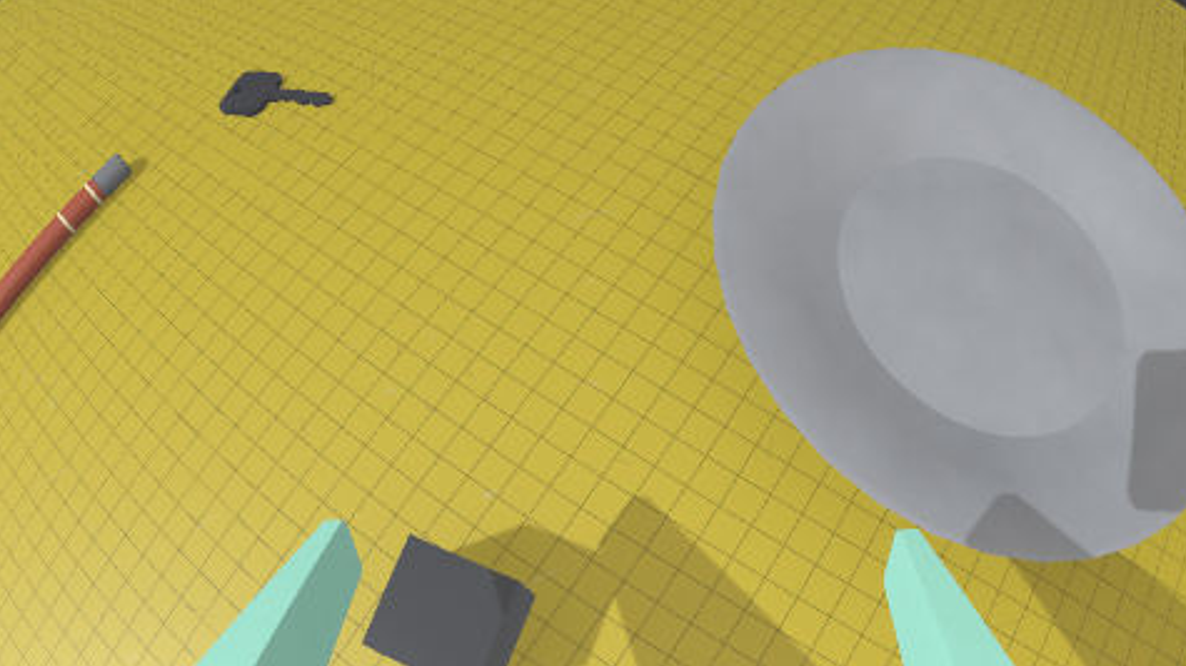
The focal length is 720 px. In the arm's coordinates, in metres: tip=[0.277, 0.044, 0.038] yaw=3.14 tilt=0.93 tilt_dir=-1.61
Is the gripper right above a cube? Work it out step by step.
Cube: pixel (450, 617)
Spot straight below the gripper: (620, 597)
Error right in the picture ≈ -0.037 m
Error up in the picture ≈ -0.010 m
Picture right, in the arm's axes = (cos(yaw), sin(yaw)) = (cos(3.14), sin(3.14)) = (-1.000, 0.002)
Picture up, in the arm's axes = (-sin(yaw), cos(yaw)) = (-0.002, -1.000)
Move = error right * picture right + error up * picture up = -0.037 * (-1.000, 0.002) + (-0.010) * (-0.002, -1.000) = (0.037, 0.010) m
Target = tip + move = (0.277, 0.044) + (0.037, 0.010) = (0.314, 0.054) m
Length of the move = sqrt(0.037^2 + 0.010^2) = 0.038 m
Lined up (within 0.02 m)? 0.038 >= 0.02, so no
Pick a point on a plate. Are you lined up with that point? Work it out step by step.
Plate: pixel (977, 303)
Spot straight below the gripper: (620, 597)
Error right in the picture ≈ 0.110 m
Error up in the picture ≈ 0.089 m
Picture right, in the arm's axes = (cos(yaw), sin(yaw)) = (cos(3.14), sin(3.14)) = (-1.000, 0.002)
Picture up, in the arm's axes = (-sin(yaw), cos(yaw)) = (-0.002, -1.000)
Move = error right * picture right + error up * picture up = 0.110 * (-1.000, 0.002) + 0.089 * (-0.002, -1.000) = (-0.110, -0.089) m
Target = tip + move = (0.277, 0.044) + (-0.110, -0.089) = (0.167, -0.045) m
Length of the move = sqrt((-0.110)^2 + (-0.089)^2) = 0.141 m
Lined up (within 0.02 m)? 0.141 >= 0.02, so no
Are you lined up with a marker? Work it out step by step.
Marker: pixel (38, 255)
Spot straight below the gripper: (620, 597)
Error right in the picture ≈ -0.235 m
Error up in the picture ≈ 0.105 m
Picture right, in the arm's axes = (cos(yaw), sin(yaw)) = (cos(3.14), sin(3.14)) = (-1.000, 0.002)
Picture up, in the arm's axes = (-sin(yaw), cos(yaw)) = (-0.002, -1.000)
Move = error right * picture right + error up * picture up = -0.235 * (-1.000, 0.002) + 0.105 * (-0.002, -1.000) = (0.235, -0.105) m
Target = tip + move = (0.277, 0.044) + (0.235, -0.105) = (0.512, -0.061) m
Length of the move = sqrt(0.235^2 + (-0.105)^2) = 0.257 m
Lined up (within 0.02 m)? 0.257 >= 0.02, so no
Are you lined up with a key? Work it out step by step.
Key: pixel (265, 91)
Spot straight below the gripper: (620, 597)
Error right in the picture ≈ -0.151 m
Error up in the picture ≈ 0.183 m
Picture right, in the arm's axes = (cos(yaw), sin(yaw)) = (cos(3.14), sin(3.14)) = (-1.000, 0.002)
Picture up, in the arm's axes = (-sin(yaw), cos(yaw)) = (-0.002, -1.000)
Move = error right * picture right + error up * picture up = -0.151 * (-1.000, 0.002) + 0.183 * (-0.002, -1.000) = (0.151, -0.183) m
Target = tip + move = (0.277, 0.044) + (0.151, -0.183) = (0.428, -0.139) m
Length of the move = sqrt(0.151^2 + (-0.183)^2) = 0.237 m
Lined up (within 0.02 m)? 0.237 >= 0.02, so no
